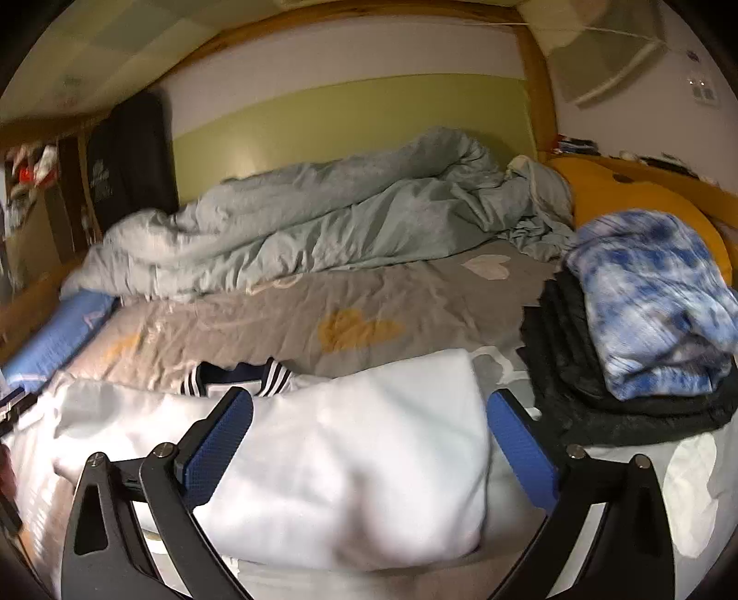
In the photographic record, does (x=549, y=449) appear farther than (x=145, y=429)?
No

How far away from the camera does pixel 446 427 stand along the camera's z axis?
0.635 ft

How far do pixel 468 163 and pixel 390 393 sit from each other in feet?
2.780

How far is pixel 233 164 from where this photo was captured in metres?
0.879

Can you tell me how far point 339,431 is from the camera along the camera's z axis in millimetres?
218

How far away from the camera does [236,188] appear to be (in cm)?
65.7

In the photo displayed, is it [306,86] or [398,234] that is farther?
[306,86]

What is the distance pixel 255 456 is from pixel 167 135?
1226 mm

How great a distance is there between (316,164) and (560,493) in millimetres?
815

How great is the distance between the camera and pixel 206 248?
2.069ft

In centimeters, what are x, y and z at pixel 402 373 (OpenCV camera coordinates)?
(3.0, 5.6, 23.8)

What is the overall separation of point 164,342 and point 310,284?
1.195ft

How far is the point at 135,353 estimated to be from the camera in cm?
47.0

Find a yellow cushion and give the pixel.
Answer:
[636,194]

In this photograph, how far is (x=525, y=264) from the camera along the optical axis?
549mm

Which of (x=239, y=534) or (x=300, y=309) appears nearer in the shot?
(x=239, y=534)

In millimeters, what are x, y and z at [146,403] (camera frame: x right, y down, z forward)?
(-301, 130, 281)

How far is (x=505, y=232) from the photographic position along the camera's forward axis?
0.688 metres
